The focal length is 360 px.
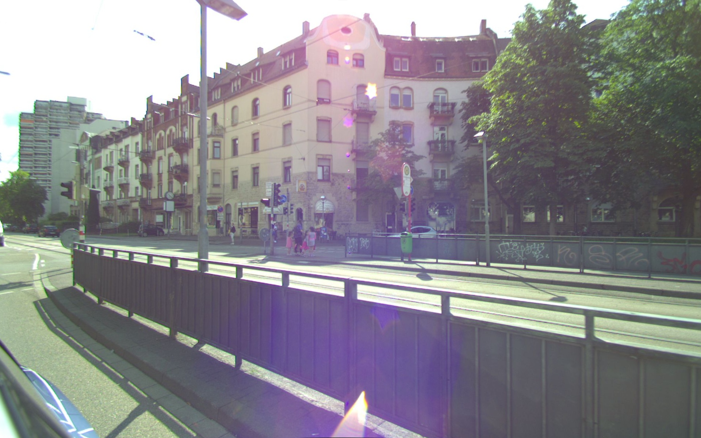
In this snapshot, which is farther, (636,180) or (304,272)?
(636,180)

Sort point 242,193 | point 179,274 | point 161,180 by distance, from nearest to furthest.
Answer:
point 179,274, point 242,193, point 161,180

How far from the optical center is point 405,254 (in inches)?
531

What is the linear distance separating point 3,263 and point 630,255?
21.8 meters

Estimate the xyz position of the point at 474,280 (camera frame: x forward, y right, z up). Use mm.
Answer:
(9443, 3358, -1589)

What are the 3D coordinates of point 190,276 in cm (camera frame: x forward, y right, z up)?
(1048, -443, -164)

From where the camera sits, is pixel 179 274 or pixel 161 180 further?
pixel 161 180

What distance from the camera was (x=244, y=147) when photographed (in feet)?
126

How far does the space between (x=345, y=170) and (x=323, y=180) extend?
224cm

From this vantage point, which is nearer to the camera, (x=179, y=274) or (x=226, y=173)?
(x=179, y=274)

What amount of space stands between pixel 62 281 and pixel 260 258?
740 cm

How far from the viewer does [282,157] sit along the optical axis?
112ft

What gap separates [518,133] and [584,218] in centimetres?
1913

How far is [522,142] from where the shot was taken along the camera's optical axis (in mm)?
17629

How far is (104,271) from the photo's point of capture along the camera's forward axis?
20.1 feet

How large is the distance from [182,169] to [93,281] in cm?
4340

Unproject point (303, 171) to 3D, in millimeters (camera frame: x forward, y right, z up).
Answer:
(32221, -3691, 3978)

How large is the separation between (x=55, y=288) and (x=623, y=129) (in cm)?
2453

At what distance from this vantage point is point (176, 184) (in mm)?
48675

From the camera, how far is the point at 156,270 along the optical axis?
12008 mm

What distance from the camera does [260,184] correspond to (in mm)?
36424

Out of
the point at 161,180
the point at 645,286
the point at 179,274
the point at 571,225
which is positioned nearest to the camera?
the point at 645,286

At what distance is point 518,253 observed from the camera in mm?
10890
